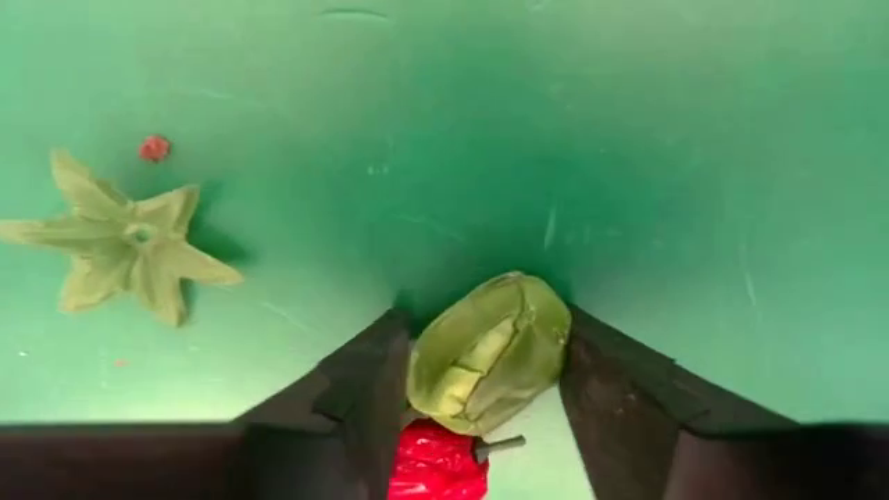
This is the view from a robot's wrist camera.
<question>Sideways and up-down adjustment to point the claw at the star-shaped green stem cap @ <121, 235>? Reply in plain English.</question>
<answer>About 8.5 centimetres left and 2.2 centimetres up.</answer>
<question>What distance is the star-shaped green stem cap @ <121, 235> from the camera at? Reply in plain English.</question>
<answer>That's 10.3 centimetres.</answer>
